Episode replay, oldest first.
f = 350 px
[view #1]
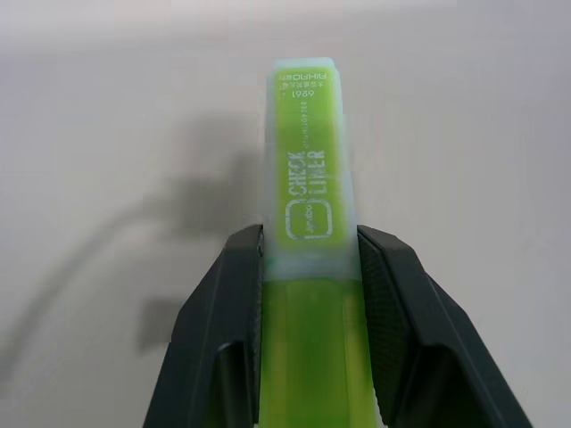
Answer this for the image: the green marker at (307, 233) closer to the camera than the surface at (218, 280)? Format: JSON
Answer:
{"estimate": false}
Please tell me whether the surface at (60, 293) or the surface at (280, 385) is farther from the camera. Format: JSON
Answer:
{"estimate": "surface at (60, 293)"}
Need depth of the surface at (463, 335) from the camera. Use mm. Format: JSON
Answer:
{"estimate_mm": 62}
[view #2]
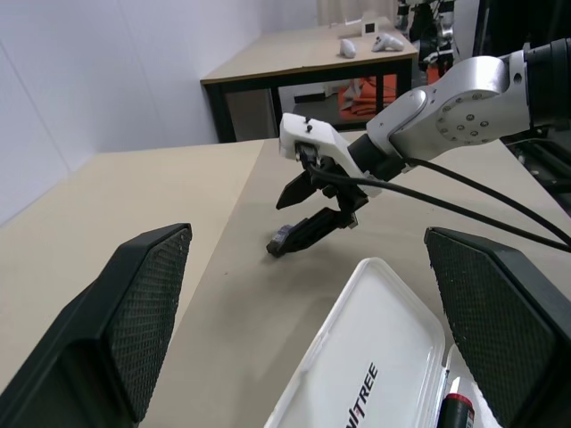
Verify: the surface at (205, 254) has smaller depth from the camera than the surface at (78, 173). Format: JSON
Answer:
{"estimate": true}
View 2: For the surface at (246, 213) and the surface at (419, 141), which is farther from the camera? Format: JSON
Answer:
{"estimate": "surface at (246, 213)"}
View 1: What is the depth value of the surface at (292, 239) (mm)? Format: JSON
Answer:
{"estimate_mm": 90}
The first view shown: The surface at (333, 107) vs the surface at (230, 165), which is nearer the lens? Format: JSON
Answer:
{"estimate": "surface at (333, 107)"}
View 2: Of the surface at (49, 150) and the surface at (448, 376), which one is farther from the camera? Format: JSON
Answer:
{"estimate": "surface at (49, 150)"}
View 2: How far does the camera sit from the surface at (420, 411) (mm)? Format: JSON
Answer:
{"estimate_mm": 232}
